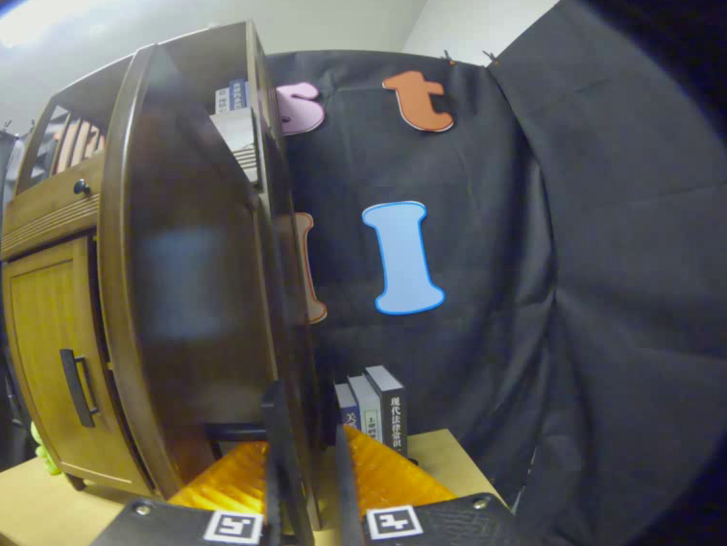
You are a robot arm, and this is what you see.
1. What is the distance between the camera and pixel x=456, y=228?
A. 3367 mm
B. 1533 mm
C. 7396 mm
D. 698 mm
D
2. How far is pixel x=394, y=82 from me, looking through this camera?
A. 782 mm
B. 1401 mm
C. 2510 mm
A
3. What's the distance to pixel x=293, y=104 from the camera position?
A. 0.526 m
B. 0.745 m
B
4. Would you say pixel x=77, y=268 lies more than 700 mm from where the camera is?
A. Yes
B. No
B
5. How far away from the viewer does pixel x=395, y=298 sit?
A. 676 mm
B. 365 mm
A
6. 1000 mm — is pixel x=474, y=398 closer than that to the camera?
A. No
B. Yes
B
